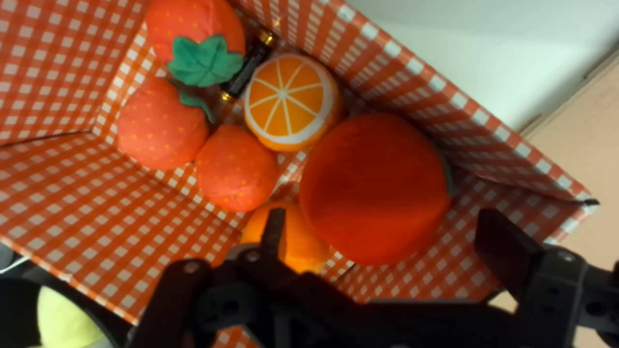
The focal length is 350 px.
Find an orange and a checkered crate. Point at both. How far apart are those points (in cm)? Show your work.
Orange: at (293, 98), depth ≈ 19.0 cm
Checkered crate: at (104, 216), depth ≈ 20.9 cm
Offset across the image ≈ 13.0 cm
Depth offset = 20.9 - 19.0 = 1.9 cm
Distance = sqrt(offset across the image^2 + depth offset^2) = sqrt(13.0^2 + 1.9^2) = 13.1 cm
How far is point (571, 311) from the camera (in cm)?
8.5
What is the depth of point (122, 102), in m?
0.24
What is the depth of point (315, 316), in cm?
8.3
